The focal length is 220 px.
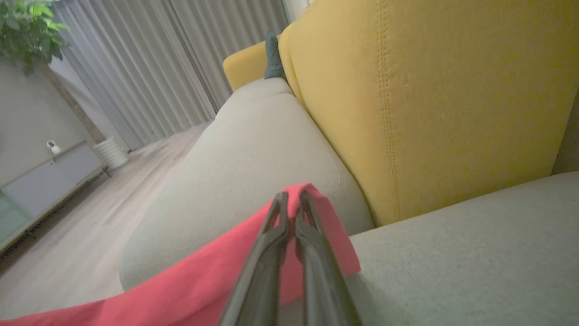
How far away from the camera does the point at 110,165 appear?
2822 mm

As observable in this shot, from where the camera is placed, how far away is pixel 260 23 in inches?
115.82

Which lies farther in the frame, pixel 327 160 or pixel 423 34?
pixel 327 160

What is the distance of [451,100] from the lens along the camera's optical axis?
272 mm

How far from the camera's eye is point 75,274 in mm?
1137

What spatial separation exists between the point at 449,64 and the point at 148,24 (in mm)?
3789

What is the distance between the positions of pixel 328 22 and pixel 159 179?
1.99 metres

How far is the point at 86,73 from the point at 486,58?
14.343 ft

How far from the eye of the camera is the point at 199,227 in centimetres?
45.2

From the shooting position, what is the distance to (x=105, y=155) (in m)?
2.76

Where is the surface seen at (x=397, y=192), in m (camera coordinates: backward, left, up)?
(-0.368, -0.178, -0.019)

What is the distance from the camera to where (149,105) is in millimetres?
3294

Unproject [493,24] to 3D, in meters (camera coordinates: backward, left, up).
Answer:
(-0.232, -0.224, 0.173)

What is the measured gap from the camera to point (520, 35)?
0.781 ft

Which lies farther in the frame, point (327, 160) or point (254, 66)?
point (254, 66)

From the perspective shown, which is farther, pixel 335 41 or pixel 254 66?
pixel 254 66

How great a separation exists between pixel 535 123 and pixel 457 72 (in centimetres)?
16.0

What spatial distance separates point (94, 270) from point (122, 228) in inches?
12.62

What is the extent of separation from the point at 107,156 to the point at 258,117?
2.83 meters

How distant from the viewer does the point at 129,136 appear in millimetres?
3488

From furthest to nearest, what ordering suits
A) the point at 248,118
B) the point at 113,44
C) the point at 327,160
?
the point at 113,44, the point at 248,118, the point at 327,160

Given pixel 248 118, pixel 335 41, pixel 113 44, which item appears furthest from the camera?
pixel 113 44

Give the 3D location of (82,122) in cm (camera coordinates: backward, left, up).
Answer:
(-263.7, 254.4, 71.9)
